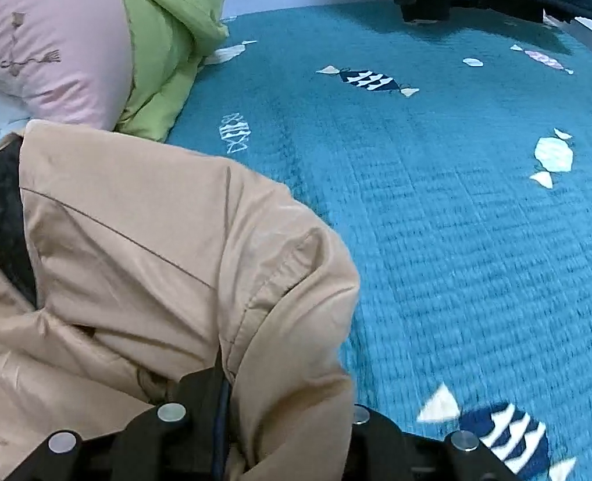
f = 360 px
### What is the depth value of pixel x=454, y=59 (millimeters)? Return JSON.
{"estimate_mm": 608}

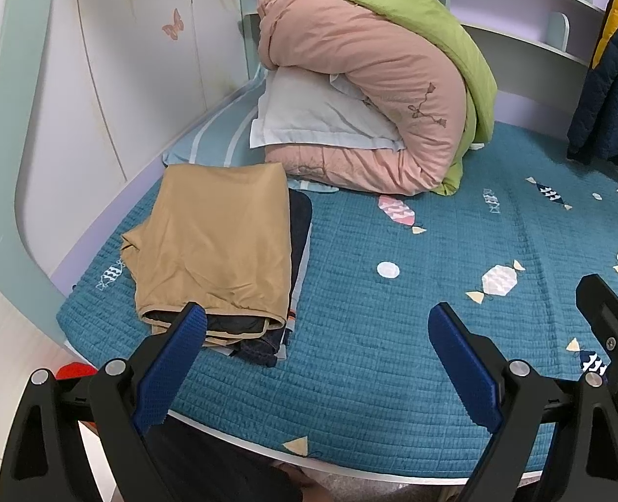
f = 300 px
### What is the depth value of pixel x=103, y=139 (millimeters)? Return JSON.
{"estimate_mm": 539}

